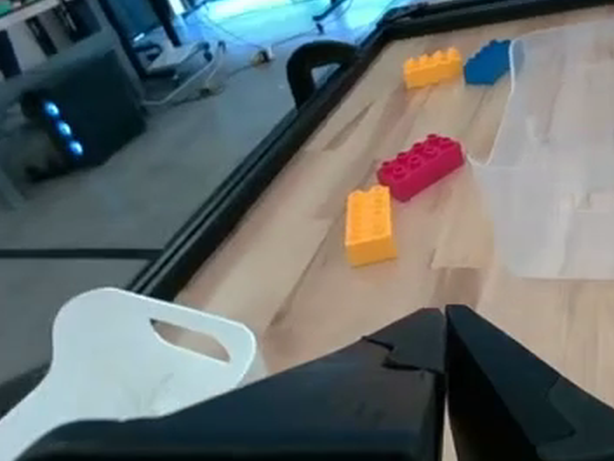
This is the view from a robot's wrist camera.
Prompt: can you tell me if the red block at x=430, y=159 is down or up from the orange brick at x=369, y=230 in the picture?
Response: Up

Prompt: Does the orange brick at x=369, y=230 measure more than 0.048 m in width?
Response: Nope

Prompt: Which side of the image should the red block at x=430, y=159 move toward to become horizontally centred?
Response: Left

